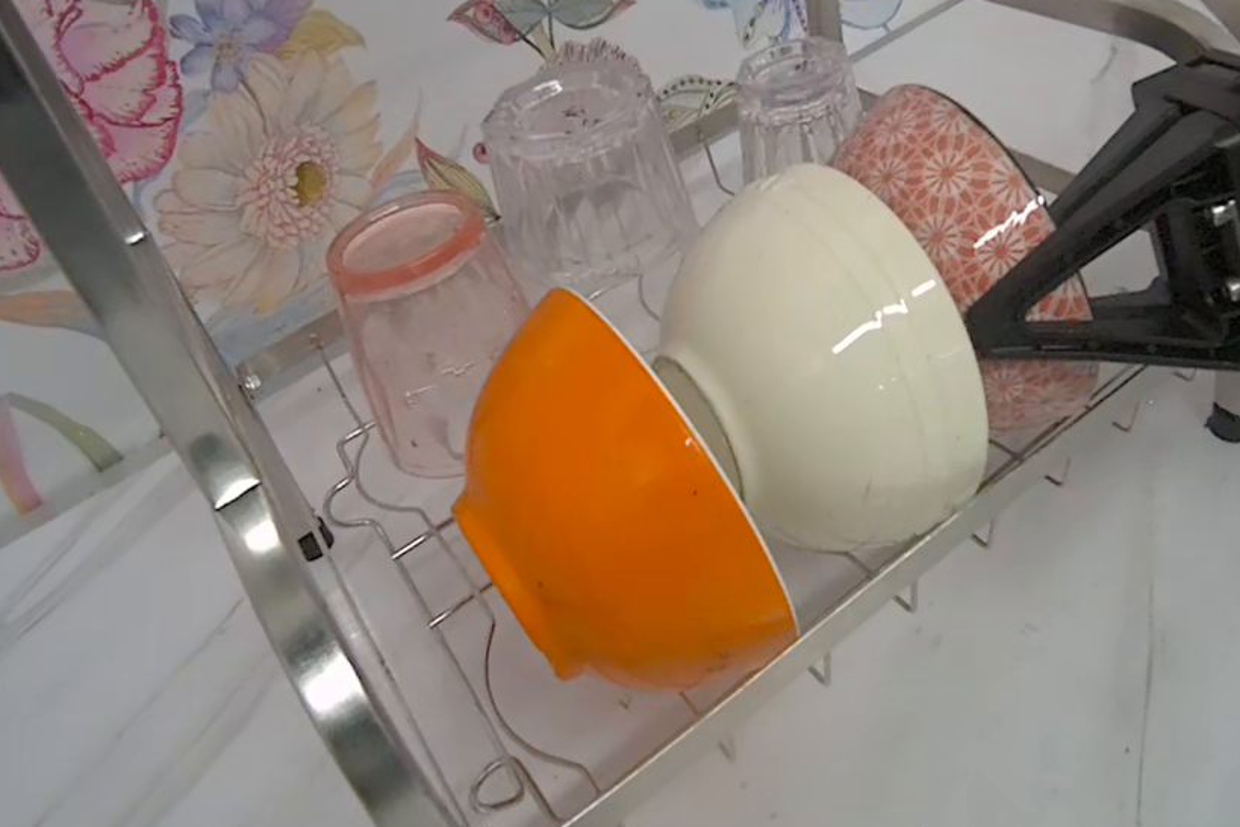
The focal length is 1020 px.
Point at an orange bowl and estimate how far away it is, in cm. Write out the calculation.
Position in the image: (598, 511)
Opposite edges: (500, 357), (703, 677)
Apparent size = √((703 - 500)² + (677 - 357)²) = 379 px
Physical size ≈ 9.4 cm
Distance from the camera = focal length · physical size / apparent size = 1020 · 9.4 / 379 = 25.3 cm
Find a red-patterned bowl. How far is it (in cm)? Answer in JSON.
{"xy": [921, 152], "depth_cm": 30.8}
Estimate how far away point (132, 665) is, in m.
0.410
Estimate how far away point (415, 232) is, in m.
0.362
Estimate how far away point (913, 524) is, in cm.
28.9
